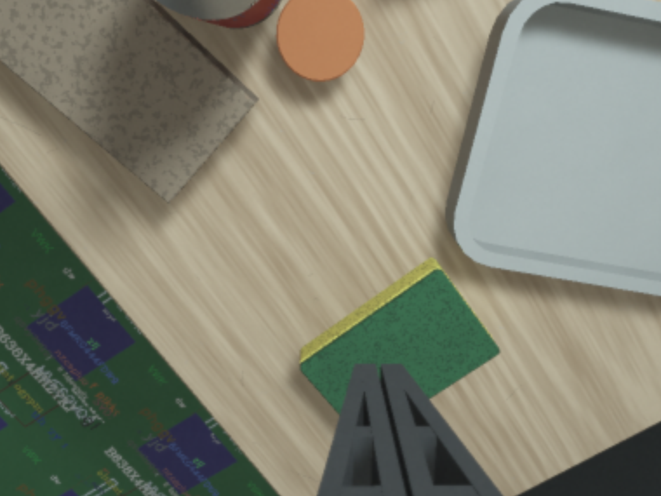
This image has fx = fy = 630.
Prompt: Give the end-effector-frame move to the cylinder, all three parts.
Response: 0.2 inches to the left / 2.3 inches up / 9.5 inches forward.

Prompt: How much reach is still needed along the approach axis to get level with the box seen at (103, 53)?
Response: 9.2 inches.

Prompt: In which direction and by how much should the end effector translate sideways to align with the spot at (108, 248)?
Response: 5.0 inches to the left.

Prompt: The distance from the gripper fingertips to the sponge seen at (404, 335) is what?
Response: 10.3 inches.

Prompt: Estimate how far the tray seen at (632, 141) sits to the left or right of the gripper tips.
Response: 6.5 inches to the right.

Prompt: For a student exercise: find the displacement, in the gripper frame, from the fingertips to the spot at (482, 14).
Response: 3.1 inches to the right / 2.7 inches up / 10.4 inches forward.

